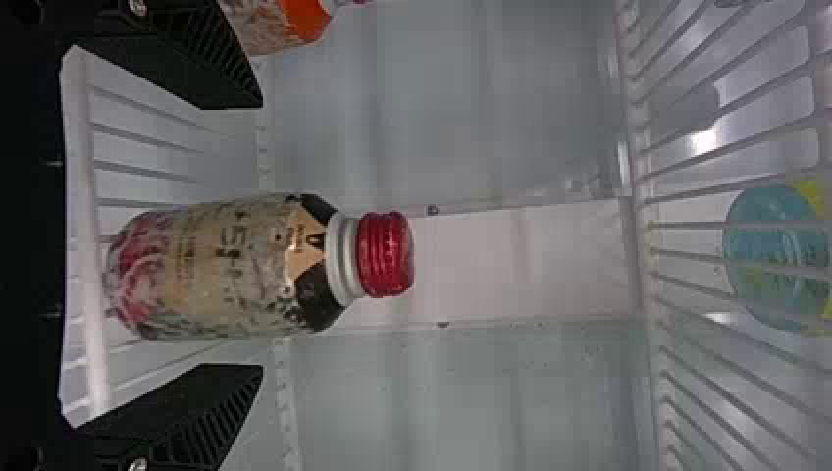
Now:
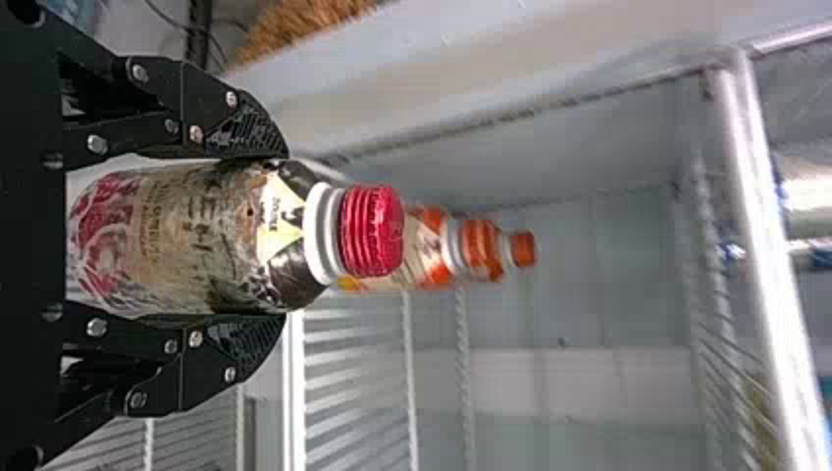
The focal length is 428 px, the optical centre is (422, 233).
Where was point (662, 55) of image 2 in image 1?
out of view
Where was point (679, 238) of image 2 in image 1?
[618, 25]
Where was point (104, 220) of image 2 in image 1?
moved
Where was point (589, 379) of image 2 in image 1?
[475, 260]
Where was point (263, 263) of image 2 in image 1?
moved
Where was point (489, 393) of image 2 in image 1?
hidden
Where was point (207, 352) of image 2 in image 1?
on the gripper
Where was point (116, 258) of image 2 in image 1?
moved
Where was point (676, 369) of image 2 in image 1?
[604, 232]
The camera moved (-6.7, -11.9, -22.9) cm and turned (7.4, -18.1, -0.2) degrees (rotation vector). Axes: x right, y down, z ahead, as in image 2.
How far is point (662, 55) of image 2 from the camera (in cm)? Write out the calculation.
In image 1: out of view, so can't triangulate
Depth: about 23.3 cm
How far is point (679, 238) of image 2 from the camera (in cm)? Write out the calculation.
In image 1: (618, 25)
Lens distortion: small
Corrected for the turn = (618, 25) rotated by (-7.4, 18.1, 0.2) degrees = (798, 53)
Shift in y = 53 - 238 = -185 px
Pixels from centre = 53 - 233 = -180 px
Depth = (focal length * move down - pixels from centre * move ahead) / shift = (428 * (-11.9) - (-180) * (-22.9)) / (-185) = (-5093.2 - 4122) / (-185) = -9215.2 / (-185) = 49.8 cm
